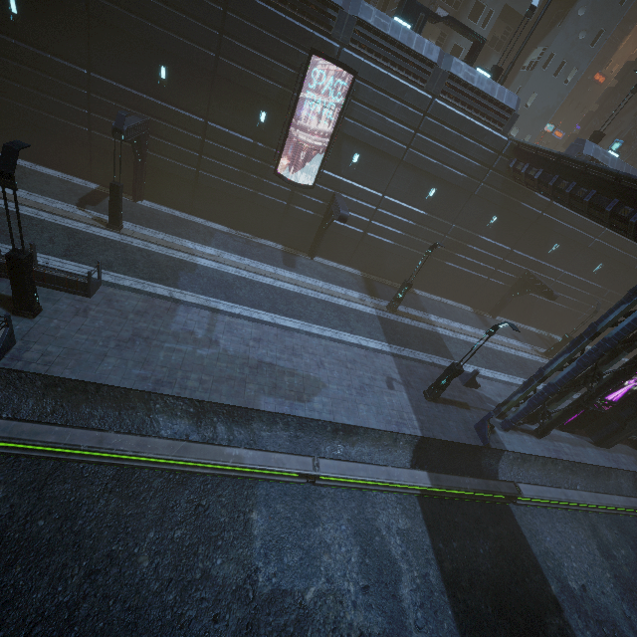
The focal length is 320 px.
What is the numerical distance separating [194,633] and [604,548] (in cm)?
1802

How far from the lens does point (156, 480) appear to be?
9.93 m

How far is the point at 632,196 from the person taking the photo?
45.0ft

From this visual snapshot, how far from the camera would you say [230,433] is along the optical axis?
11.7m

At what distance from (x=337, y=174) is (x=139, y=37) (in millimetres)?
12412

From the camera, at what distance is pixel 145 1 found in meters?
15.3

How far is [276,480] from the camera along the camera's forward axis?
1124 cm

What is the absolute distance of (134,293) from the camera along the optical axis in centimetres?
1416

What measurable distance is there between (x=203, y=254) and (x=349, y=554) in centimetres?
1612

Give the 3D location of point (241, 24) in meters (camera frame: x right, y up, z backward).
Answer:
(-3.89, 14.82, -16.05)

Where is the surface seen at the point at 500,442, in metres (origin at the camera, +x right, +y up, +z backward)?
(9.13, -6.23, -16.02)

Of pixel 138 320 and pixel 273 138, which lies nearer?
pixel 138 320

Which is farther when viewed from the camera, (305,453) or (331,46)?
(331,46)

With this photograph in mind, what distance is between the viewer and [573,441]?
18688 mm

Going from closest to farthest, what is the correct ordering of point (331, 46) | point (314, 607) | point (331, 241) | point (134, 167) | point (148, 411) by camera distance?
1. point (314, 607)
2. point (148, 411)
3. point (331, 46)
4. point (134, 167)
5. point (331, 241)

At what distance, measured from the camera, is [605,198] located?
14.9 m

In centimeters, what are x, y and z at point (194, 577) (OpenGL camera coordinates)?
(-332, -694, -853)

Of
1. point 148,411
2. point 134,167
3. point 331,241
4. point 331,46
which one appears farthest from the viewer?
point 331,241

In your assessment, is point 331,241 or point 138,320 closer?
point 138,320

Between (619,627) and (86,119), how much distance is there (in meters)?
34.1

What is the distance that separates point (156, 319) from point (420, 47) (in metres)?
20.1

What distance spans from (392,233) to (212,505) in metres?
20.5

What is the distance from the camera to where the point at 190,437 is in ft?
36.7
